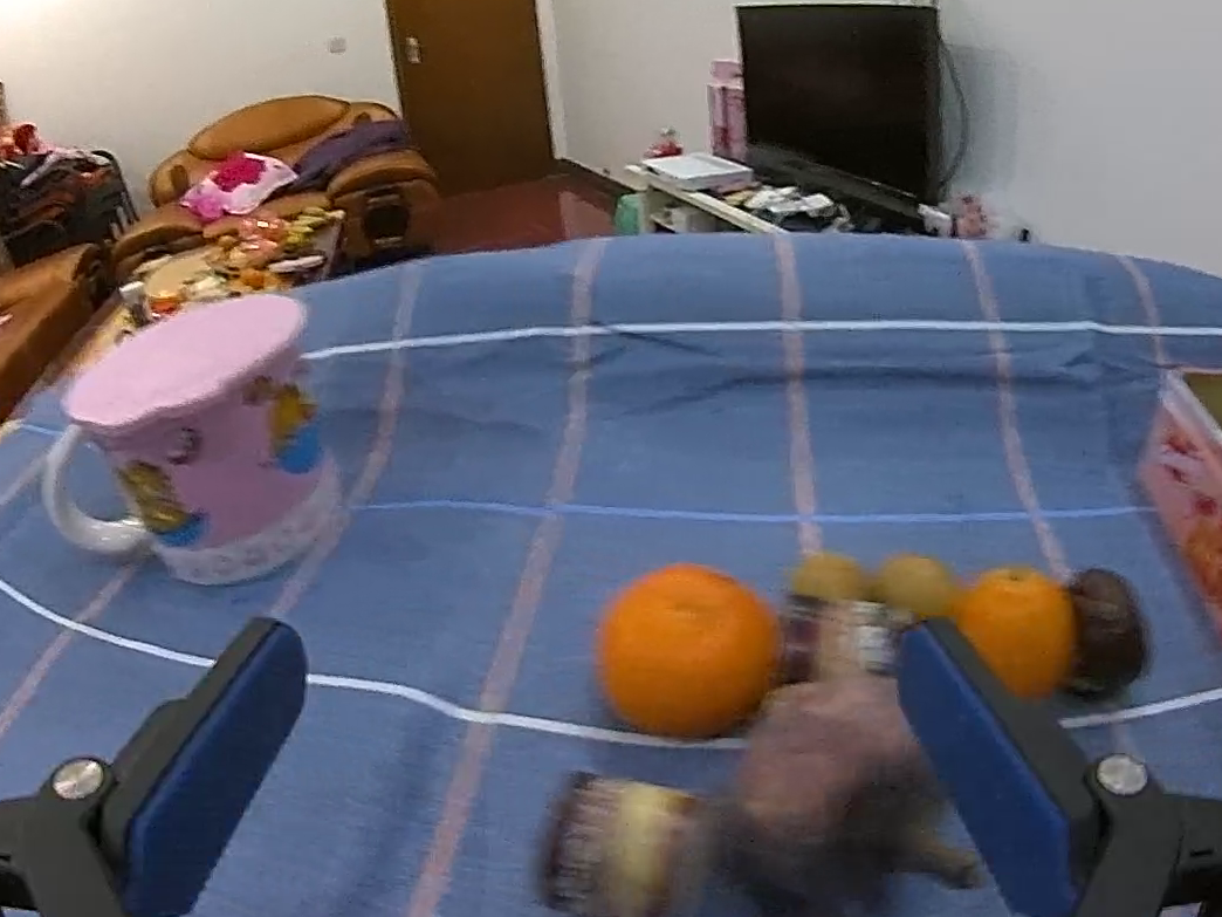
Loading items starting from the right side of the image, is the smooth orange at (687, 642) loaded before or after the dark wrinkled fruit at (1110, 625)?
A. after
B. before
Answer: A
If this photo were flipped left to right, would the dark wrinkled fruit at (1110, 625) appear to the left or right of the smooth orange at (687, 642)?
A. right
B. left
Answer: B
